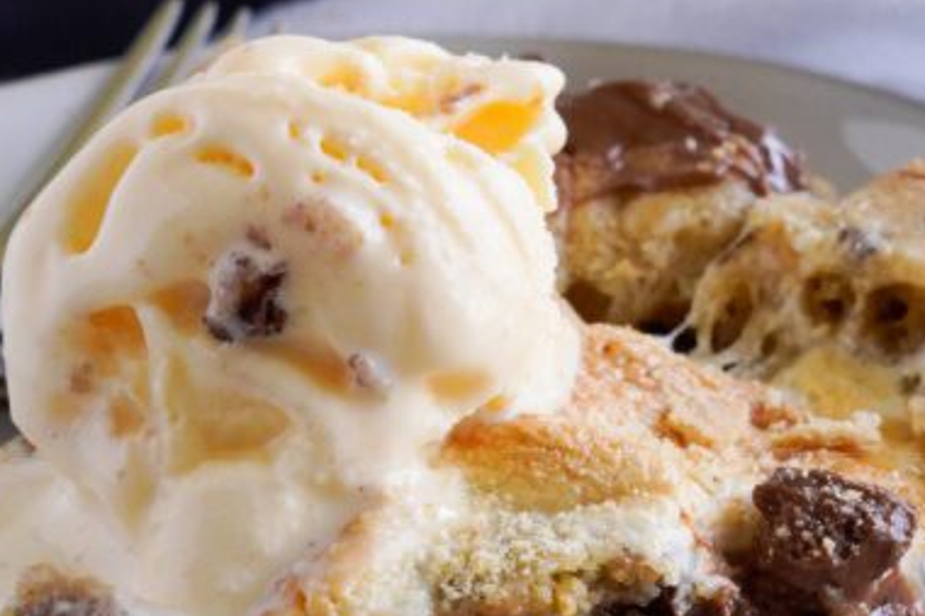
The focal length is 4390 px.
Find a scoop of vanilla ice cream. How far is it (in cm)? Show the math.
Position in the image: (286, 305)
Endpoints: (81, 500), (541, 66)
Size in the image = sqrt((541 - 81)^2 + (500 - 66)^2) = 632 px
Real size: about 5.8 cm
Depth = focal length * real size / size in the image = 4390 * 5.8 / 632 = 40.3 cm
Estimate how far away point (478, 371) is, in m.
0.407
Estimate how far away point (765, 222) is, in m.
0.453
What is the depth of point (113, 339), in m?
0.407
